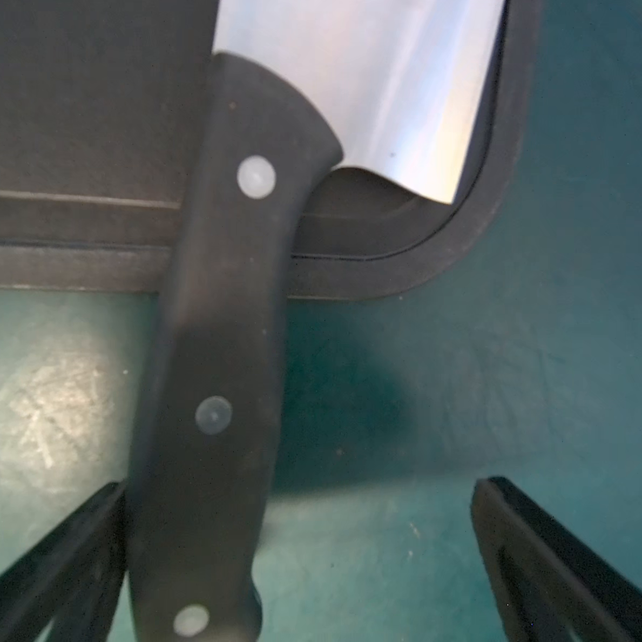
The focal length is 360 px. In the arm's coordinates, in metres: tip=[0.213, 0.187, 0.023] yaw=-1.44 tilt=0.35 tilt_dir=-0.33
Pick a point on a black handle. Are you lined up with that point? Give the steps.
Black handle: pixel (202, 465)
Where the gripper would land: (303, 486)
Offset right in the picture ≈ -0.026 m
Offset up in the picture ≈ 0.023 m
Picture right, in the arm's axes = (cos(yaw), sin(yaw)) = (cos(-1.44), sin(-1.44)) = (0.130, -0.991)
Picture up, in the arm's axes = (-sin(yaw), cos(yaw)) = (0.991, 0.130)
Move = offset right · picture right + offset up · picture up = -0.026 · (0.130, -0.991) + 0.023 · (0.991, 0.130) = (0.019, 0.029) m
Goal = tip + move = (0.213, 0.187) + (0.019, 0.029) = (0.232, 0.216) m
Length of the move = √(0.019² + 0.029²) = 0.035 m
Lined up (within 0.02 m)? 0.035 ≥ 0.02, so no
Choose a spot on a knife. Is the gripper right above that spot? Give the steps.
Knife: pixel (349, 78)
Where the gripper would land: (303, 486)
Offset right in the picture ≈ 0.010 m
Offset up in the picture ≈ 0.104 m
Picture right, in the arm's axes = (cos(yaw), sin(yaw)) = (cos(-1.44), sin(-1.44)) = (0.130, -0.991)
Picture up, in the arm's axes = (-sin(yaw), cos(yaw)) = (0.991, 0.130)
Move = offset right · picture right + offset up · picture up = 0.010 · (0.130, -0.991) + 0.104 · (0.991, 0.130) = (0.104, 0.004) m
Goal = tip + move = (0.213, 0.187) + (0.104, 0.004) = (0.317, 0.191) m
Length of the move = √(0.104² + 0.004²) = 0.104 m
Lined up (within 0.02 m)? 0.104 ≥ 0.02, so no
